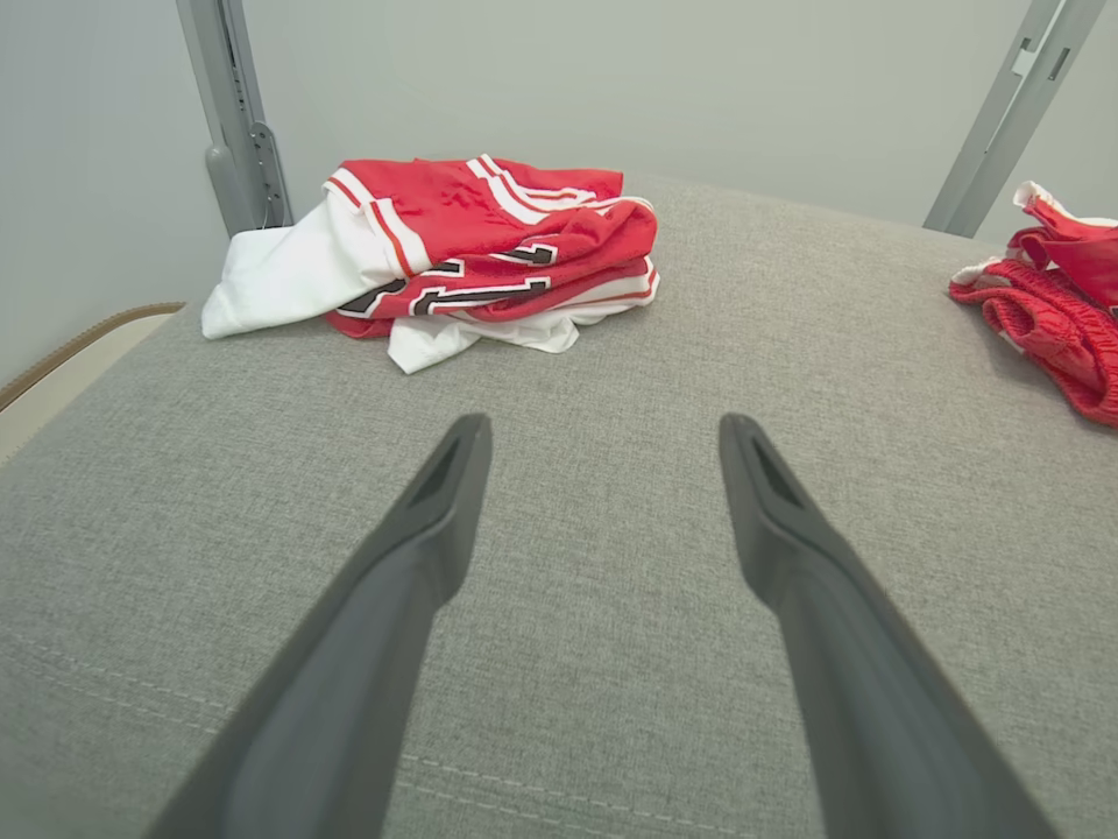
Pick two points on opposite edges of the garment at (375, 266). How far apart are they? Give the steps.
Real size ≈ 21.8 cm
Edge pixels: (223, 273), (647, 254)
Size in pixels = sqrt((647 - 223)^2 + (273 - 254)^2) = 424 px
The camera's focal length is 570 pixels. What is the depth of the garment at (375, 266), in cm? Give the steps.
Depth = focal length * real size / size in pixels = 570 * 21.8 / 424 = 29.3 cm
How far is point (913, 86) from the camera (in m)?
0.683
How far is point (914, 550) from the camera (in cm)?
22.5
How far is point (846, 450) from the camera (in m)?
0.256
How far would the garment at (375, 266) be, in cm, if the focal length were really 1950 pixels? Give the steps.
Depth = focal length * real size / size in pixels = 1950 * 21.8 / 424 = 100.3 cm
